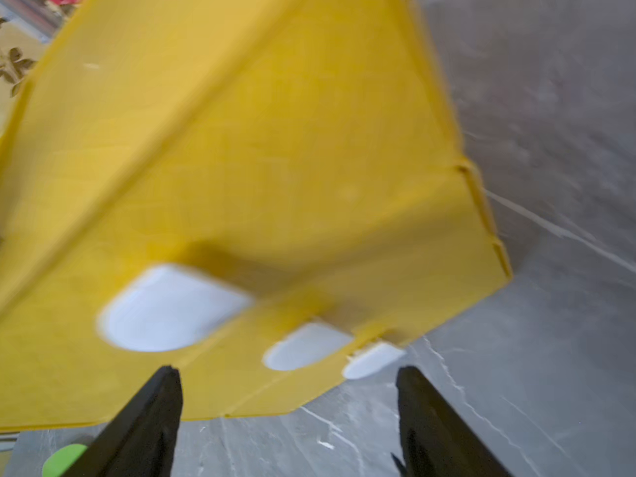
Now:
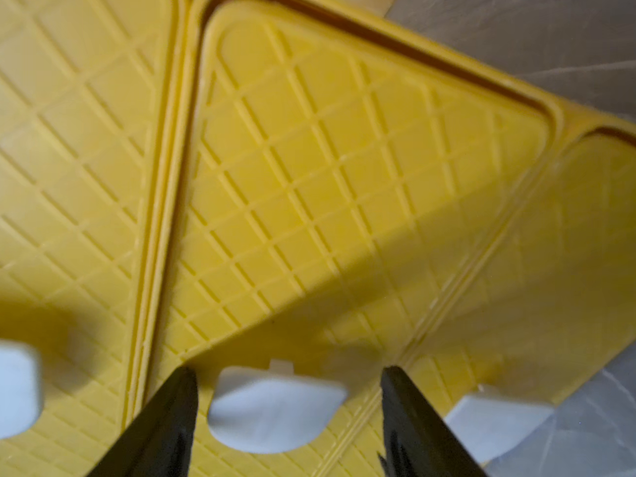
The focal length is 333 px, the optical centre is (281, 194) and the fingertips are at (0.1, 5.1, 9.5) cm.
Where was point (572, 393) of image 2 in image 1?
[407, 344]
